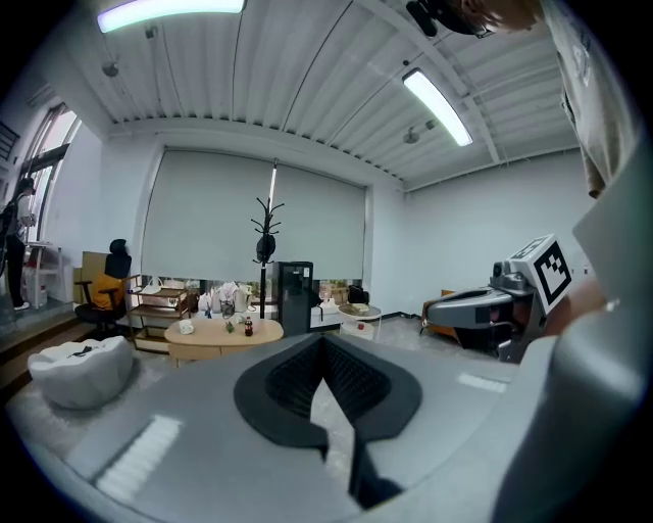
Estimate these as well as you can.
Operator: How far is pixel (x=400, y=308) from me, looking through this camera? No need to be exact.
Robot: 3.1 m.
Operator: Now find how far pixel (x=281, y=226) is from pixel (x=240, y=263). No need to be exact.
Robot: 0.8 m.
Operator: Does pixel (x=374, y=239) or pixel (x=314, y=320) sit farther from the camera?
Robot: Pixel (x=374, y=239).
Operator: How far do you reckon pixel (x=374, y=239) is from pixel (x=403, y=300)? No need to be exact.
Robot: 1.6 m.
Operator: How far does pixel (x=314, y=320) sit from pixel (x=400, y=308)? No need to be exact.
Robot: 2.0 m.
Operator: How far does the camera sit from pixel (x=298, y=133)? No need to be exact.
Robot: 1.9 m.
Operator: Pixel (x=281, y=226) or pixel (x=403, y=300): which one is nearer the camera?
Robot: Pixel (x=281, y=226).
Operator: how far away is pixel (x=240, y=263) from the camera in this shot
No need to be exact.
Robot: 1.9 m.
